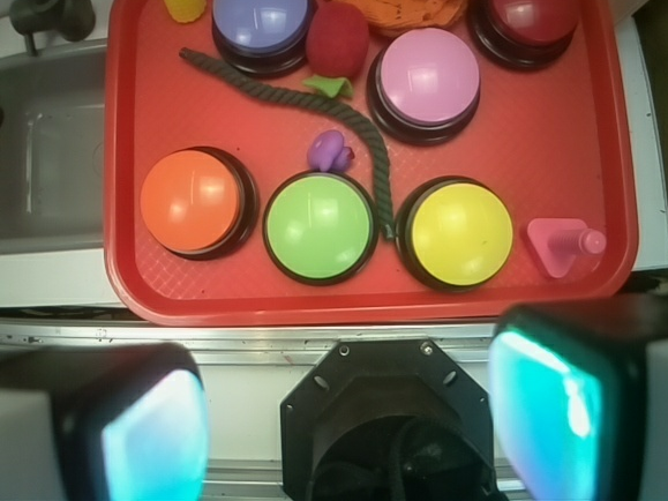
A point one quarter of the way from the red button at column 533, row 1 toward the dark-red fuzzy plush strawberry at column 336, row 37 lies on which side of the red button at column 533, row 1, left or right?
left
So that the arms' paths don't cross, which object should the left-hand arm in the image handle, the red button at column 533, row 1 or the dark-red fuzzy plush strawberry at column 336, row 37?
the dark-red fuzzy plush strawberry
